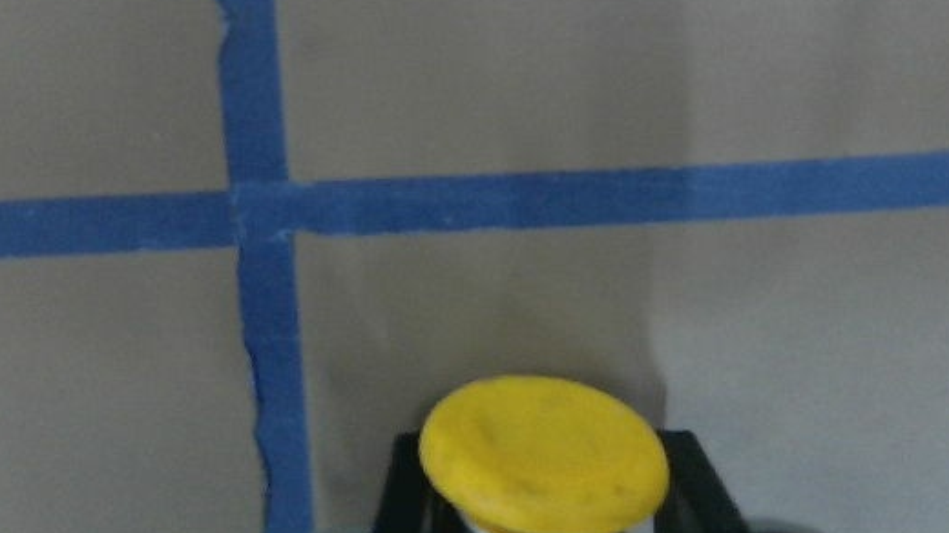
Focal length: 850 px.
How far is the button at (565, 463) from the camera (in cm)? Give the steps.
Real size ≈ 3.8 cm
Edges: (422, 463), (667, 463)
Size in pixels = 667 - 422 = 245 px
Distance from the camera = focal length * real size / size in pixels = 850 * 3.8 / 245 = 13.2 cm
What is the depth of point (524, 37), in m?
0.141
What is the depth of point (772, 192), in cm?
15.0
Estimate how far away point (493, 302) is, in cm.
15.1
